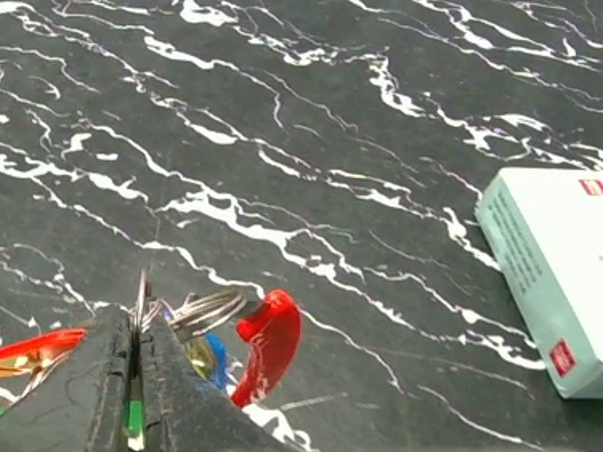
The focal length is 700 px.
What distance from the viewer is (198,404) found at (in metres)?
0.091

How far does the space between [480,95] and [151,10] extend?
0.739 ft

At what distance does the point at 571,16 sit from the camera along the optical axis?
575 mm

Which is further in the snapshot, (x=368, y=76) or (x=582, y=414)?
(x=368, y=76)

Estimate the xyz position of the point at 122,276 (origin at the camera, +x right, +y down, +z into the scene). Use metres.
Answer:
(-0.084, 0.024, 0.317)

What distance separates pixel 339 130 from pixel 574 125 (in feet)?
0.499

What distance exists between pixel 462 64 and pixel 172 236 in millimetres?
258

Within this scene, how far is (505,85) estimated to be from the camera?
492 millimetres

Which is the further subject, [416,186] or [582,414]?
[416,186]

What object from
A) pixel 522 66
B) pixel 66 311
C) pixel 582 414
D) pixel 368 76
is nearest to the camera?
pixel 66 311

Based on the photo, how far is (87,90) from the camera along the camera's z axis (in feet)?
1.329

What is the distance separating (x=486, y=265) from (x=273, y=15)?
9.44 inches

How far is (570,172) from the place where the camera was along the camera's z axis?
383 mm

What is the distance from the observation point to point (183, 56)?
0.447m

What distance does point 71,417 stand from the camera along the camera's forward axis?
83 millimetres

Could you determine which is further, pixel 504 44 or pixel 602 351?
pixel 504 44

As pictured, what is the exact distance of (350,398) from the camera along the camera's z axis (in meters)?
0.301

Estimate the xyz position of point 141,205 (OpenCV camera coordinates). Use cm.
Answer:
(-8.2, -1.0, 35.0)

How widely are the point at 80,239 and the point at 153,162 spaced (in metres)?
0.068

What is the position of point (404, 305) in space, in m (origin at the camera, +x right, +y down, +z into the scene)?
(0.046, 0.037, 0.343)

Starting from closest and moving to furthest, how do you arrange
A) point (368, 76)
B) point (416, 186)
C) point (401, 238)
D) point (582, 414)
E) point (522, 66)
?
point (582, 414), point (401, 238), point (416, 186), point (368, 76), point (522, 66)

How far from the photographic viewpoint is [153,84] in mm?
421

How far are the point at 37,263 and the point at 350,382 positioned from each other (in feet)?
0.496
